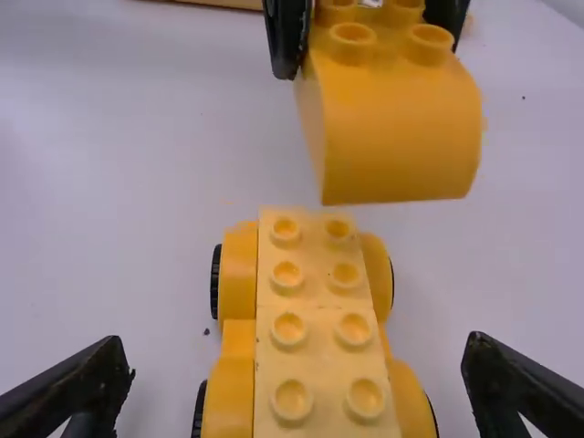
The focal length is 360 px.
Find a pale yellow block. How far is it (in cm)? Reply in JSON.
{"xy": [311, 265], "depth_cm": 10.5}
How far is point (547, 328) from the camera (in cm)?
14.6
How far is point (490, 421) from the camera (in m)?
0.082
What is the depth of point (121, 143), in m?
0.201
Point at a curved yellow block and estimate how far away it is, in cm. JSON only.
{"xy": [238, 273], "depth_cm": 10.6}
